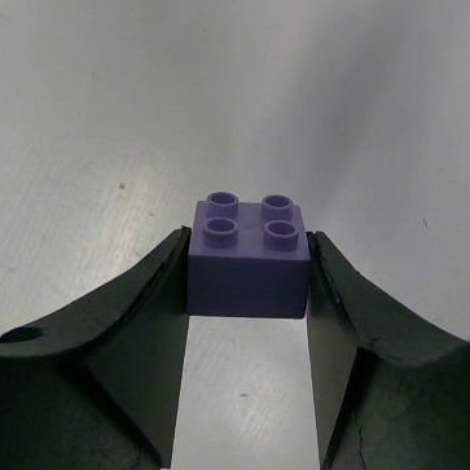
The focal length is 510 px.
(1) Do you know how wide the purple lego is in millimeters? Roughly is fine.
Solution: 29 millimeters
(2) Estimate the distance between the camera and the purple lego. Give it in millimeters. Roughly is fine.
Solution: 124 millimeters
